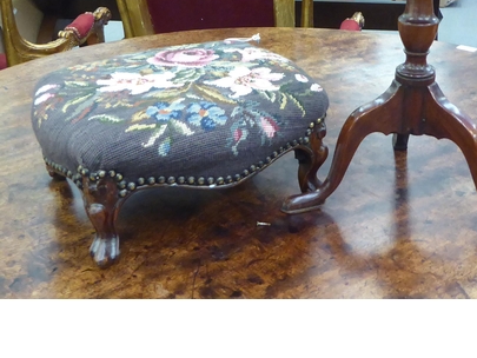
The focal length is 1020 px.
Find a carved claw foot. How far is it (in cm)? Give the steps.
Position in the image: (103, 217)
Edge pixels: (99, 172), (106, 266)
Apparent size = √((106 − 99)² + (266 − 172)²) = 94 px
Physical size ≈ 10.5 cm
Distance from the camera = focal length × physical size ÷ apparent size = 1020 × 10.5 ÷ 94 = 113.9 cm
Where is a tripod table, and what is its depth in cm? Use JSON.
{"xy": [421, 17], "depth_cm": 129.0}
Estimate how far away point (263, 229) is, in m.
1.197
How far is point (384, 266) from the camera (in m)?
1.130
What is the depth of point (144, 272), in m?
1.122
